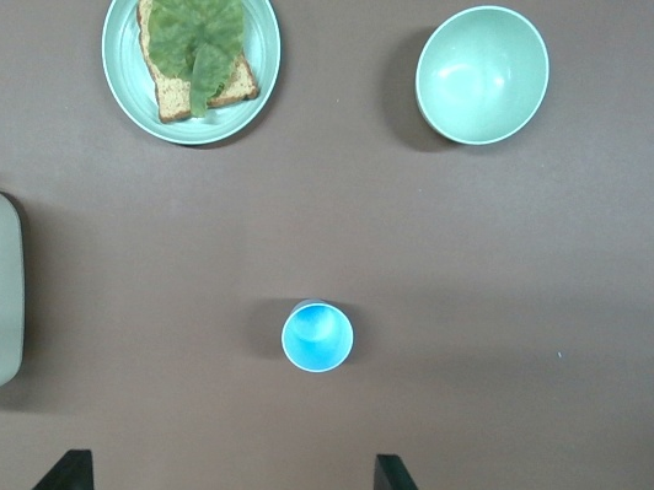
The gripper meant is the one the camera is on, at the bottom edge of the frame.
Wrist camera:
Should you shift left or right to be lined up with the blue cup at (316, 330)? It's right for the blue cup at (316, 330).
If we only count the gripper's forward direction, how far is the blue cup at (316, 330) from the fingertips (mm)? Something like 425 mm.
